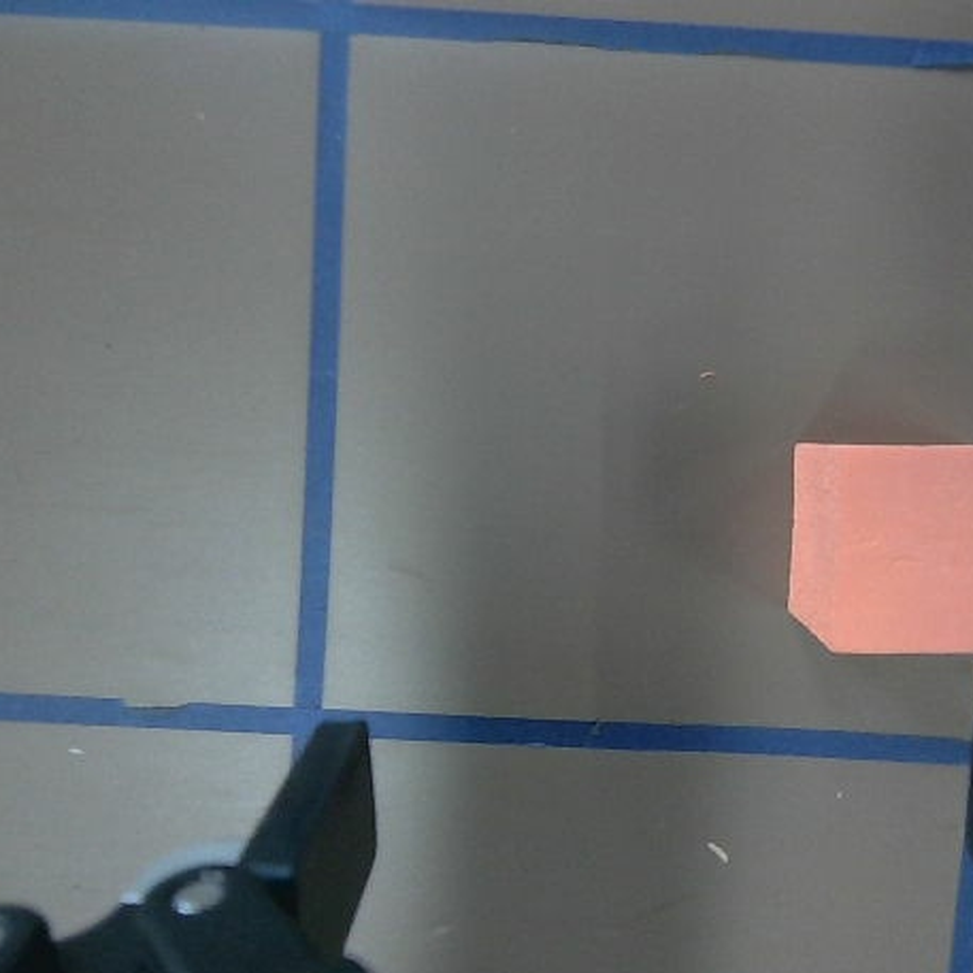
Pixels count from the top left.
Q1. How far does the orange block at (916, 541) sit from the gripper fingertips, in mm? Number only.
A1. 154

